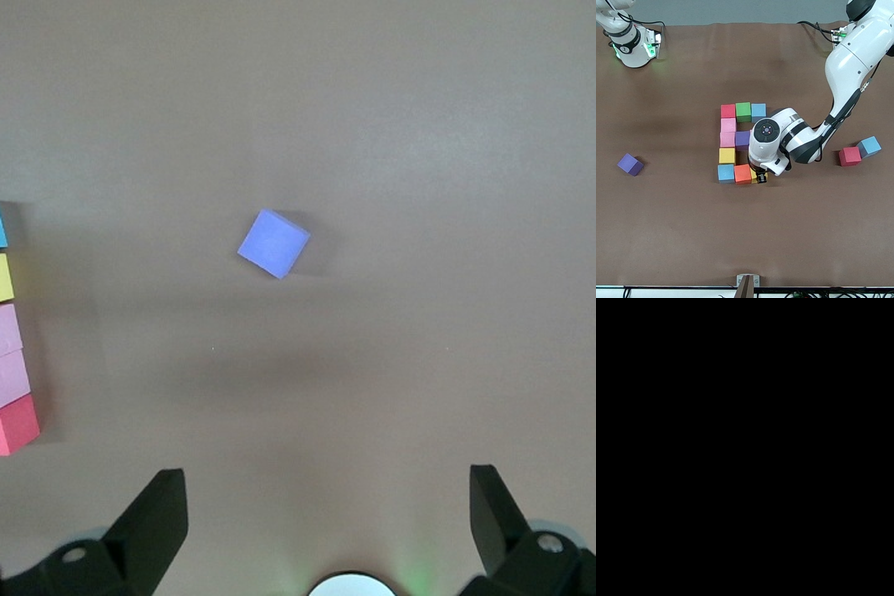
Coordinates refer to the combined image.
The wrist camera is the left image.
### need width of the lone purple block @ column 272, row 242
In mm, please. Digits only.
63

